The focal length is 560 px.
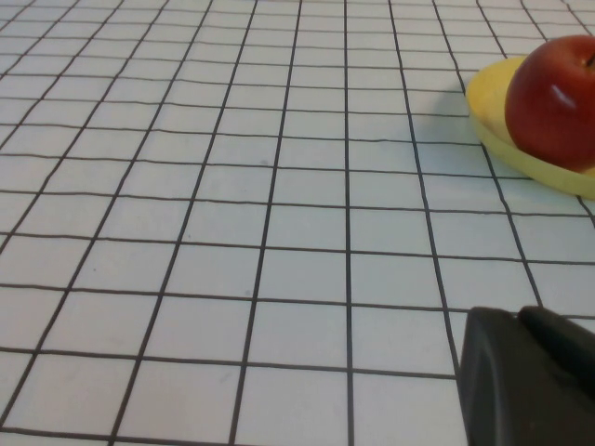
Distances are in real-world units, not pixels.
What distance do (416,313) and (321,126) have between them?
184 millimetres

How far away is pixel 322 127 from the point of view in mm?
416

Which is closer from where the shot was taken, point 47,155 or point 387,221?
point 387,221

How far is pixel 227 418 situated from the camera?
0.241 meters

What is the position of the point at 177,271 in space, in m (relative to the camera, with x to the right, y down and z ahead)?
(-0.064, 0.023, 0.306)

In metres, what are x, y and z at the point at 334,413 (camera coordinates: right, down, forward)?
(0.017, 0.079, 0.242)

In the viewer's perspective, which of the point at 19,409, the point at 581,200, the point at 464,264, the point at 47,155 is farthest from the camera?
the point at 47,155

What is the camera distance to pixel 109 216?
34.2 cm

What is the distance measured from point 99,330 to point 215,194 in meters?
0.116

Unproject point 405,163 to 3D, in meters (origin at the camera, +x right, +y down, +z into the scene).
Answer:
(0.076, -0.046, 0.380)

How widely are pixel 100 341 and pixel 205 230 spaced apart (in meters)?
0.090

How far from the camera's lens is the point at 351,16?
0.573 meters

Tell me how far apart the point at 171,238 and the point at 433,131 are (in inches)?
8.10

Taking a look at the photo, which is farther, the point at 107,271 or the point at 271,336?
the point at 107,271

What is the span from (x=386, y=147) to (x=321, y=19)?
23.5 cm

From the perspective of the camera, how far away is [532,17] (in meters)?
0.564

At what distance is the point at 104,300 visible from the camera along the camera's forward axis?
29.2 centimetres

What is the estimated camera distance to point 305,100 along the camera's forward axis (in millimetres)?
446

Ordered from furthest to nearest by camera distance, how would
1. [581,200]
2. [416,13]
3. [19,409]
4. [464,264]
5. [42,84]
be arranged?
1. [416,13]
2. [42,84]
3. [581,200]
4. [464,264]
5. [19,409]

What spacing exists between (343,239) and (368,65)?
22.7cm

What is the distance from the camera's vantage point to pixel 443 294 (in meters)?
0.292

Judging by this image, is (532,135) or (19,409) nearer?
(19,409)

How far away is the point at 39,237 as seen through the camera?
330 millimetres
